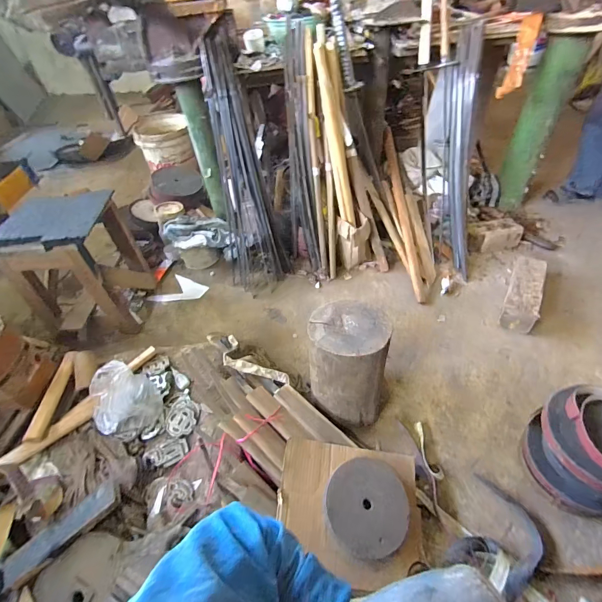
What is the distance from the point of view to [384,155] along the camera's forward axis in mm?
1492

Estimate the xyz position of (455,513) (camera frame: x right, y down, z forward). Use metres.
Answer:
(0.374, 0.513, 0.828)

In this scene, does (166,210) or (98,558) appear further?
(166,210)

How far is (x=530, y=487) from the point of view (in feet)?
2.816

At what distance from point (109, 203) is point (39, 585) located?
104.7 centimetres

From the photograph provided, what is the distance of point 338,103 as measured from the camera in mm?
1164

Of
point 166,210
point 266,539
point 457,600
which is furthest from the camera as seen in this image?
point 166,210

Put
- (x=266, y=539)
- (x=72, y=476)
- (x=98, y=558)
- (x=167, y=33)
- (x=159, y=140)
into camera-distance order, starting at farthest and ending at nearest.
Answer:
(x=159, y=140) > (x=167, y=33) > (x=72, y=476) > (x=98, y=558) > (x=266, y=539)

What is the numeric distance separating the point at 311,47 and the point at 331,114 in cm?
20.8

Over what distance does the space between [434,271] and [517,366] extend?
45.8cm

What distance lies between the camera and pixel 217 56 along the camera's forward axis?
3.537ft

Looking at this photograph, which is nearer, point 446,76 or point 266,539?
point 266,539

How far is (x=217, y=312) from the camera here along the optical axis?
136.6 centimetres

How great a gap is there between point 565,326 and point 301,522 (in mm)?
1102

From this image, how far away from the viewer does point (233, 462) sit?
0.827 meters

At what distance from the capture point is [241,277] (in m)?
1.450

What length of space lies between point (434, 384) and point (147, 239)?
4.283 feet

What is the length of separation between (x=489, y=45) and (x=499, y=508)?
1.613m

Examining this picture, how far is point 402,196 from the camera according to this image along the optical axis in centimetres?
144.4

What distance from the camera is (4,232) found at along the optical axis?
1054 millimetres

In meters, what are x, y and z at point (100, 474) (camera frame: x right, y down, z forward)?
(-0.466, 0.404, 0.798)

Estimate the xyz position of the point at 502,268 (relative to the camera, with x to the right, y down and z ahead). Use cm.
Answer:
(81.3, -13.3, 138.7)

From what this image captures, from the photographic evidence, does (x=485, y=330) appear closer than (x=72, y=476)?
No
